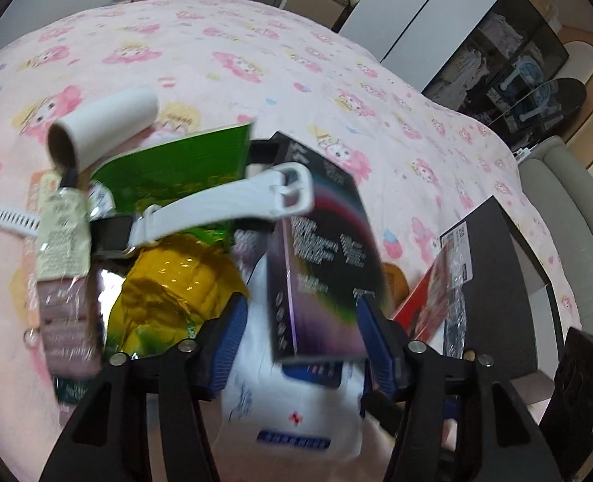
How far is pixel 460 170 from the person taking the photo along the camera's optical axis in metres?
0.58

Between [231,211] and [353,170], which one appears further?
[353,170]

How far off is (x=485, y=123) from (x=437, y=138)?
149.8cm

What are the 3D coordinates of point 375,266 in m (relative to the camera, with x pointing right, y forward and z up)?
(0.061, 0.183, -0.020)

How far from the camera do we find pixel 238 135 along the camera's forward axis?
0.303 feet

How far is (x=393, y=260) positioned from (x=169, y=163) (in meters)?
0.21

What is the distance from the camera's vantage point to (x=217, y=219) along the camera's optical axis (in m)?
0.09

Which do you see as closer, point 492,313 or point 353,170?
point 492,313

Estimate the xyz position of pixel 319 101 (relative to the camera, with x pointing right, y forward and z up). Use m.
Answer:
(0.037, 0.357, 0.227)

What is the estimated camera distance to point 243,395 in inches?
4.00

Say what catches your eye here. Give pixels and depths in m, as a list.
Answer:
- dark iridescent carton (326,255): 0.154 m
- white watch strap (229,198): 0.086 m
- pink cartoon-print bed (261,66): 0.339 m
- yellow foil bag (169,291): 0.090 m

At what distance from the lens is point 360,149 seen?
1.057ft

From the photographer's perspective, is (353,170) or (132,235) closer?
(132,235)

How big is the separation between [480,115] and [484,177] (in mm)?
1358

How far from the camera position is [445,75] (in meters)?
1.30

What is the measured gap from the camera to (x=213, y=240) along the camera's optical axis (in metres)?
0.11

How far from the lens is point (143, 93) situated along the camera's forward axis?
15.0 centimetres

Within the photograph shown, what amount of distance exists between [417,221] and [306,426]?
27.0 cm
